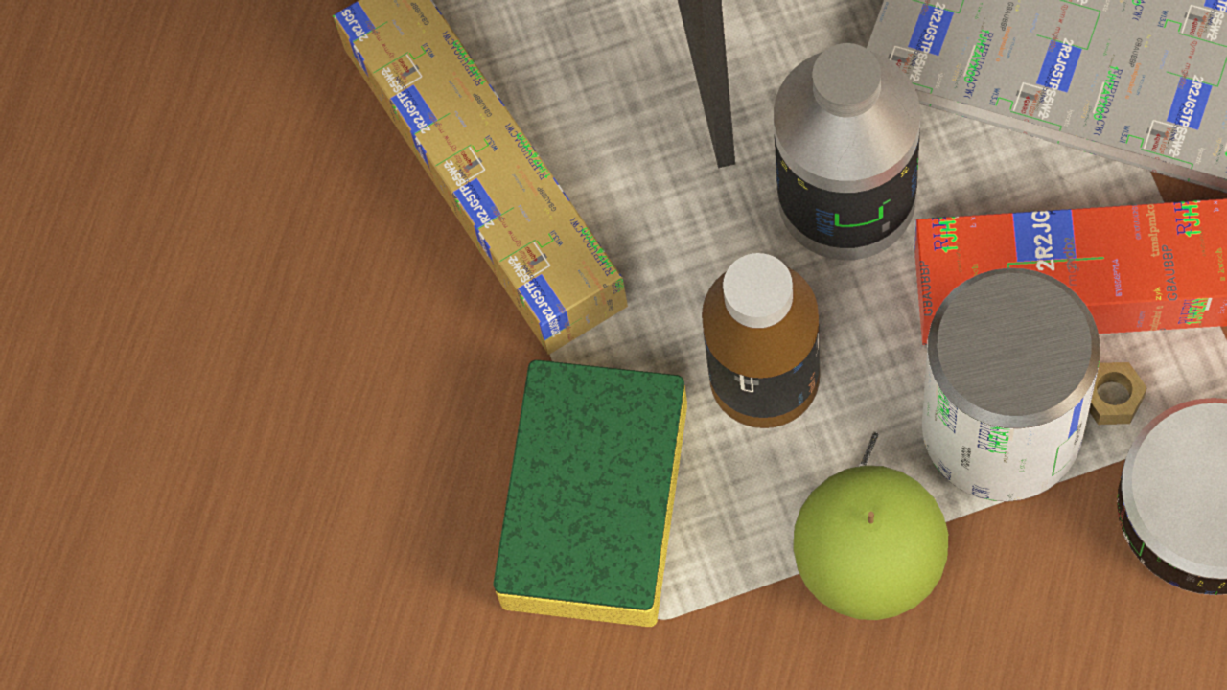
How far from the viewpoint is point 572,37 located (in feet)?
4.84

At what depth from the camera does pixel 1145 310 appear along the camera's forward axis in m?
1.37

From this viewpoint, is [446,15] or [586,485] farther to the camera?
[446,15]

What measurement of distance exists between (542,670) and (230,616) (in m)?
0.15

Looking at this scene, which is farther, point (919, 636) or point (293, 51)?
point (293, 51)

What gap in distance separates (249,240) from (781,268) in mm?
292

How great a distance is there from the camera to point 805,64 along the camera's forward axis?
4.430 ft

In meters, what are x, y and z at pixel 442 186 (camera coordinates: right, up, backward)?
(-0.082, 0.076, -1.426)

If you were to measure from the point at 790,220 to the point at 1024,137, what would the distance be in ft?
0.41

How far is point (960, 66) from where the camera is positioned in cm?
143.6

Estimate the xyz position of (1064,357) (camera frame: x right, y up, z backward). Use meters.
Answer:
(0.193, -0.006, -1.279)

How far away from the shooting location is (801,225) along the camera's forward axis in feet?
4.60

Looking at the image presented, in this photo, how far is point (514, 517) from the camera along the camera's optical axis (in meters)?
1.35

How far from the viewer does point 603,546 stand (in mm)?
1344

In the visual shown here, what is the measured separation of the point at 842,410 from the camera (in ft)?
4.58

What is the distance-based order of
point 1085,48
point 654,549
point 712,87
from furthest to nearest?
point 1085,48 > point 654,549 > point 712,87

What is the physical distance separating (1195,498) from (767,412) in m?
0.20
